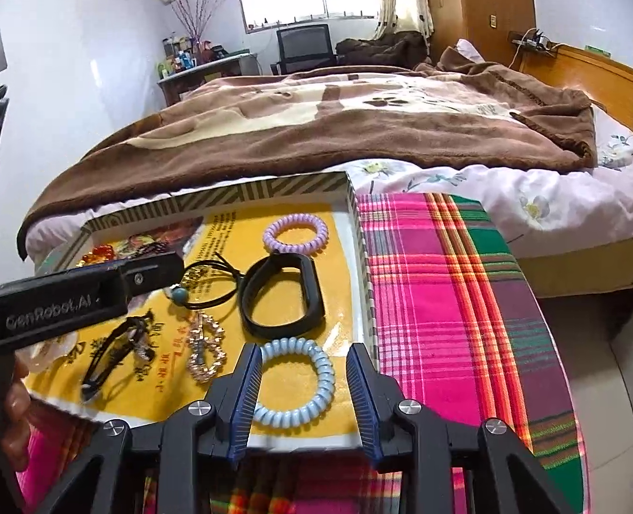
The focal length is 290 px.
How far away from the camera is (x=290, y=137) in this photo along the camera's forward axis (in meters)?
0.58

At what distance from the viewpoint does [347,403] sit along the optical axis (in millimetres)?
141

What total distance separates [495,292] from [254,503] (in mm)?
202

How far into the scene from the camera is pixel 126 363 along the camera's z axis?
0.551 ft

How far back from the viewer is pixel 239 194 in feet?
0.92

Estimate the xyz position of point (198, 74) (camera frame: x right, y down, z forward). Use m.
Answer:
(-0.948, -1.544, 1.951)

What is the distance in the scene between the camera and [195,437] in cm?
6.2

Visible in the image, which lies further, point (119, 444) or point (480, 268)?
point (480, 268)

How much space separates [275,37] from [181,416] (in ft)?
8.98

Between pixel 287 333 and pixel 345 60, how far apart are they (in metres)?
2.28

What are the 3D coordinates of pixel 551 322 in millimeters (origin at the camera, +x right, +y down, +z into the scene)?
(701, 174, 648)

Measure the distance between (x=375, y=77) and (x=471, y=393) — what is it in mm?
1554

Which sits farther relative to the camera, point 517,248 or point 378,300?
point 517,248

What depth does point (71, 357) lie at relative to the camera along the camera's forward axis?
173 millimetres

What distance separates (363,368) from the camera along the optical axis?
0.10 metres

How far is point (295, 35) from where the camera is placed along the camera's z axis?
1908 millimetres

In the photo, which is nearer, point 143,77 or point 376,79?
point 376,79

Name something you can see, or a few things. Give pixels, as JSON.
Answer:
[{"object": "pale blue coil hair tie", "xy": [298, 382]}]
